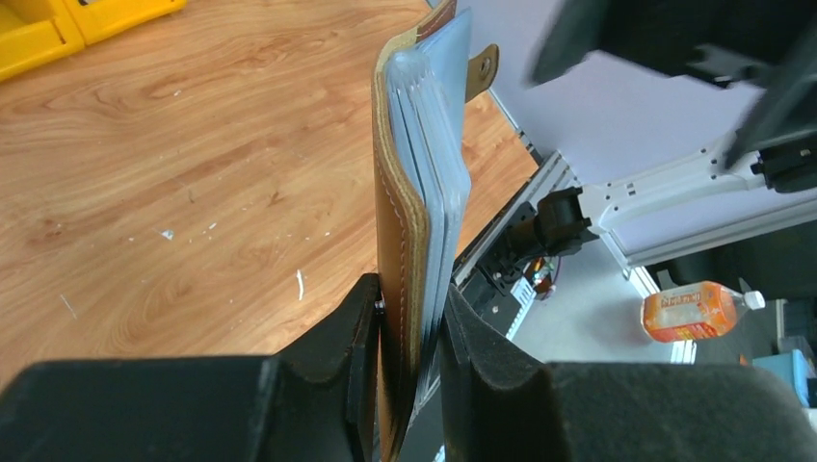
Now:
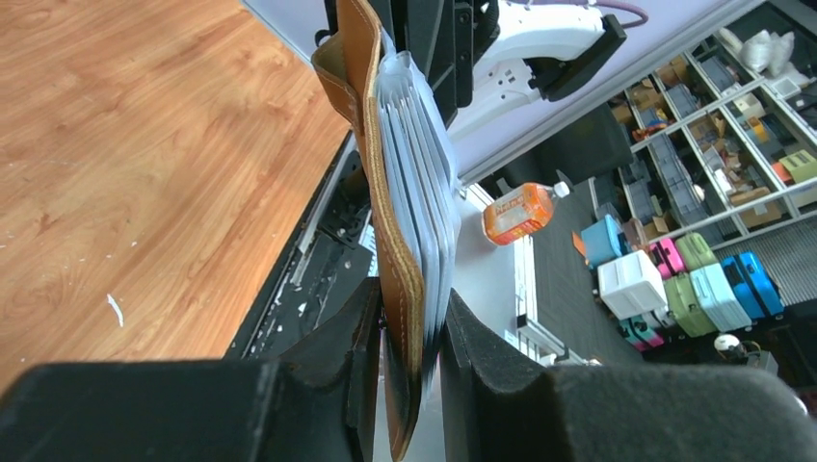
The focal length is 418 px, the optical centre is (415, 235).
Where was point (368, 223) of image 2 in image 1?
[524, 276]
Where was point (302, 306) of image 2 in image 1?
hidden
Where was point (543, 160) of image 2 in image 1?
[721, 265]
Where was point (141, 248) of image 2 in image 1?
[331, 239]
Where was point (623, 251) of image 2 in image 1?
[811, 402]
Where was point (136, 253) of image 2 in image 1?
[327, 242]
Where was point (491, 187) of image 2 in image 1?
[655, 277]
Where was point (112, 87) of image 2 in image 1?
[347, 103]
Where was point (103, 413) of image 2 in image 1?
on the gripper
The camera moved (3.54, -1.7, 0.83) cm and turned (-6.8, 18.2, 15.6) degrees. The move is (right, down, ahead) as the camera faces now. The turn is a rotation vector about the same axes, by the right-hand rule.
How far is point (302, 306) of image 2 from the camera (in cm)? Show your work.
Match in image 1: hidden, so can't triangulate
Depth ≈ 53.8 cm
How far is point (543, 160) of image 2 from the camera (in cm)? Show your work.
Match in image 1: (721, 265)
Lens distortion: small
Corrected for the turn = (721, 265) rotated by (6.8, -18.2, -15.6) degrees = (545, 160)
Shift in x = 545 − 543 = 2 px, too small to triangulate
Depth ≈ 278.6 cm
